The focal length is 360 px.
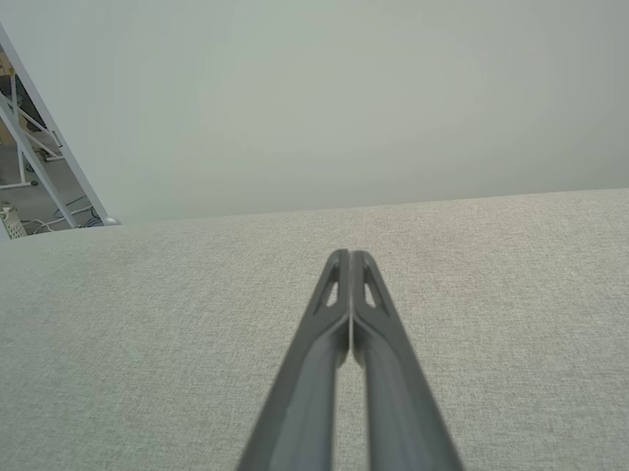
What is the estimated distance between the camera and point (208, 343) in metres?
0.289

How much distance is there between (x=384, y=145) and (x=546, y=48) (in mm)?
276

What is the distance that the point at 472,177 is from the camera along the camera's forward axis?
2.024ft

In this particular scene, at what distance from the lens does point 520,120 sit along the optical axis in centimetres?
54.6

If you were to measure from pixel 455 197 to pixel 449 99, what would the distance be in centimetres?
18.0

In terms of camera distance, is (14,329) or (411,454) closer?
(411,454)

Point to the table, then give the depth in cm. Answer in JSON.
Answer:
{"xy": [164, 331], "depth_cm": 31.0}

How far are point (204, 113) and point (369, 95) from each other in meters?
0.303

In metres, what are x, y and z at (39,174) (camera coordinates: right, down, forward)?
(-1.031, -0.231, 1.381)

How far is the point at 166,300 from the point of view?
0.345 m

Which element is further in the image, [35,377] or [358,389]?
[35,377]

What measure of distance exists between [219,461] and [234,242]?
0.242 meters

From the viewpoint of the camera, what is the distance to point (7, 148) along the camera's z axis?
89.29 inches

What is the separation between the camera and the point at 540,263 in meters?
0.291

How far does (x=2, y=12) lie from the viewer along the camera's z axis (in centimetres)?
62.4

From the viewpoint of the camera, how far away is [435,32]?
0.503 m

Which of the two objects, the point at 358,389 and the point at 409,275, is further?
the point at 409,275

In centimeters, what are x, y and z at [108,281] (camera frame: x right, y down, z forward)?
(-21.9, 4.9, 39.5)
